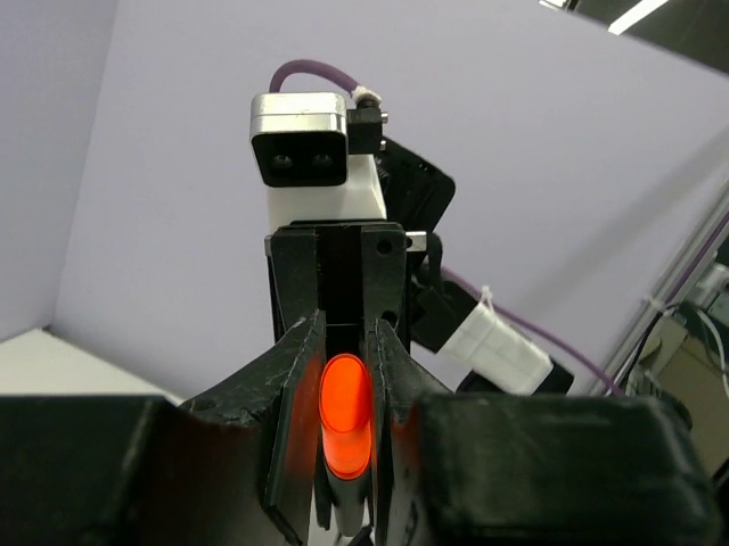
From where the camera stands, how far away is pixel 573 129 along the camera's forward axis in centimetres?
65.3

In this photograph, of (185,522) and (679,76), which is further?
(679,76)

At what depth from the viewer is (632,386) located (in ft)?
2.671

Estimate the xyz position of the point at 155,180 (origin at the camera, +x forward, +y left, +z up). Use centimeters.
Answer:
(80.7, 38.0, 17.6)

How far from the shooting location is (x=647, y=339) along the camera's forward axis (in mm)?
702

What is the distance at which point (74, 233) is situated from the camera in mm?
863

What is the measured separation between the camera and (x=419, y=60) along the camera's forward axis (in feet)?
2.193

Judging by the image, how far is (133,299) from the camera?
0.882 m

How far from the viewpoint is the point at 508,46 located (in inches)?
25.18

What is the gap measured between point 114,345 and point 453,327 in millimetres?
824

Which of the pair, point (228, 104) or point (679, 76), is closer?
point (679, 76)

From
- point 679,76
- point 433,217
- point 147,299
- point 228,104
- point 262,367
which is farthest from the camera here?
point 147,299

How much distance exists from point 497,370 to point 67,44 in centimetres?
78.3

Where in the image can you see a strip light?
(638,13)

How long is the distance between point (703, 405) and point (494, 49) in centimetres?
326.5

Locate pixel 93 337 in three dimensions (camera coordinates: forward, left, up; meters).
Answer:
(0.923, 0.563, -0.125)

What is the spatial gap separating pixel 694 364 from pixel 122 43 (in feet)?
11.731

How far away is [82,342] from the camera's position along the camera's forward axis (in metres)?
0.931
